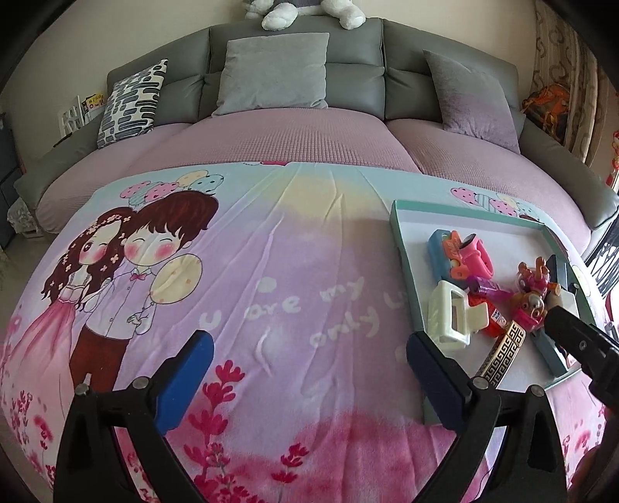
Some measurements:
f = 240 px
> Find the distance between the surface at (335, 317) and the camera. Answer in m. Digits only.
0.195
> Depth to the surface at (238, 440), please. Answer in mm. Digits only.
127
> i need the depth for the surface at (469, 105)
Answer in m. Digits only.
0.559
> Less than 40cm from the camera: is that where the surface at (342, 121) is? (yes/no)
No.
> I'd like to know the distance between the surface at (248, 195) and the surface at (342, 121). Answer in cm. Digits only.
46.0
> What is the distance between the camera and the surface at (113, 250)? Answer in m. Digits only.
0.240
